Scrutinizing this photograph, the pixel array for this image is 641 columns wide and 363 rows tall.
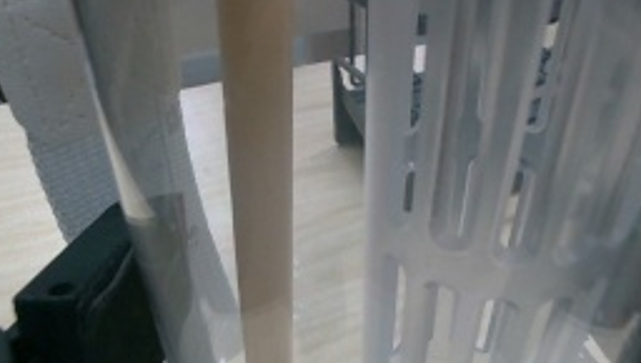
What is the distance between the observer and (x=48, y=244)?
261 mm

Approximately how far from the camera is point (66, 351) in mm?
67

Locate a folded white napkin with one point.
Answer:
(76, 91)

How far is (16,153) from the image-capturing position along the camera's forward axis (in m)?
0.340

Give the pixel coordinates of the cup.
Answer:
(409,189)

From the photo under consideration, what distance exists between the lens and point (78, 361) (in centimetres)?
6.7

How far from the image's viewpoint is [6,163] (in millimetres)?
330

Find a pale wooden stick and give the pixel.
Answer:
[256,166]

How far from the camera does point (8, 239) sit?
26.5 cm
